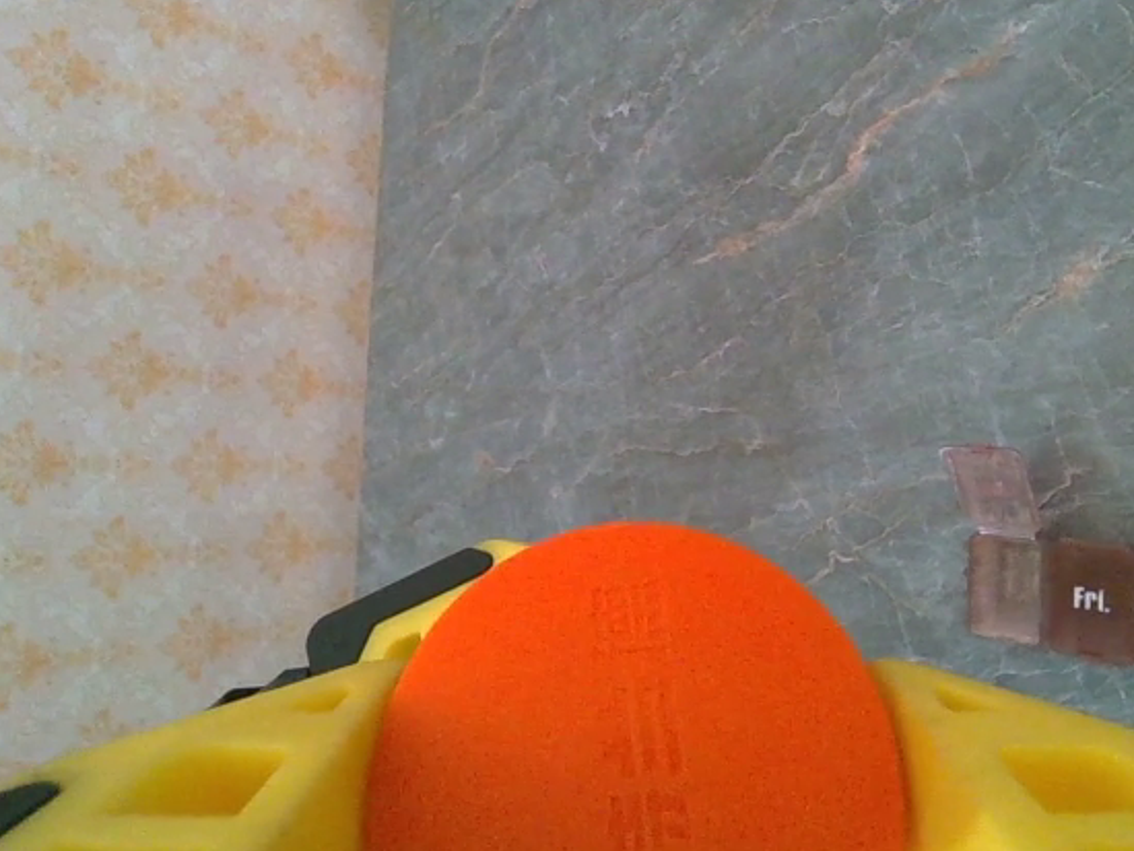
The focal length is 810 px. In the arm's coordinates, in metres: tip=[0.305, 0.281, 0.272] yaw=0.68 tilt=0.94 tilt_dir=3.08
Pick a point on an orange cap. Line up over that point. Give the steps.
Orange cap: at (631, 713)
Going straight down, the gripper lands at: (642, 697)
Offset right in the picture ≈ 0.012 m
Offset up in the picture ≈ 0.003 m
Picture right, in the arm's axes = (cos(yaw), sin(yaw)) = (cos(0.68), sin(0.68)) = (0.778, 0.629)
Picture up, in the arm's axes = (-sin(yaw), cos(yaw)) = (-0.629, 0.778)
Move = offset right × picture right + offset up × picture up = 0.012 × (0.778, 0.629) + 0.003 × (-0.629, 0.778) = (0.007, 0.010) m
New position = tip + move = (0.305, 0.281) + (0.007, 0.010) = (0.312, 0.291) m
Distance to move = √(0.007² + 0.010²) = 0.012 m
Lined up already (within 0.02 m)? 0.012 < 0.02, so yes
